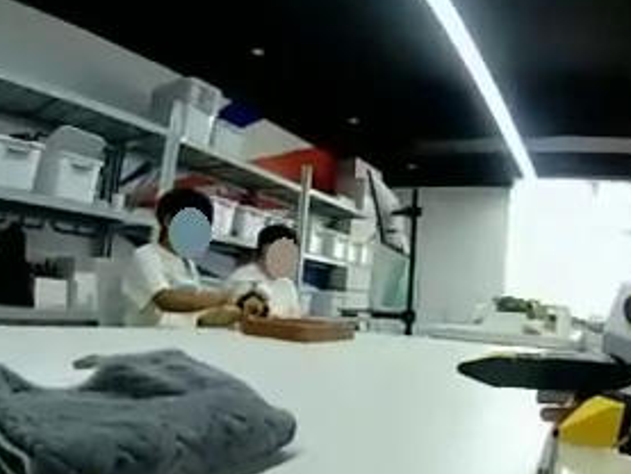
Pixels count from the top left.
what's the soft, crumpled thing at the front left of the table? a grey towel or cloth
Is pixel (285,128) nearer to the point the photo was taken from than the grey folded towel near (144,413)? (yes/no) no
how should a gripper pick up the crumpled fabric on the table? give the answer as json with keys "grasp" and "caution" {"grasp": "pinch a raised fold from above and lift slowly", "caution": "don't press hard into the table"}
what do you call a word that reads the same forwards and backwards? a palindrome
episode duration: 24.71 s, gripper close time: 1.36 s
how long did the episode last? the episode lasted 24.71 s.
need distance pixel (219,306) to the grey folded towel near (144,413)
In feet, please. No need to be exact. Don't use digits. four feet
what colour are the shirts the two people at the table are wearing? they're both wearing white shirts.
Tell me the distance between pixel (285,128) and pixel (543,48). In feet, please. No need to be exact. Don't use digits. eight feet
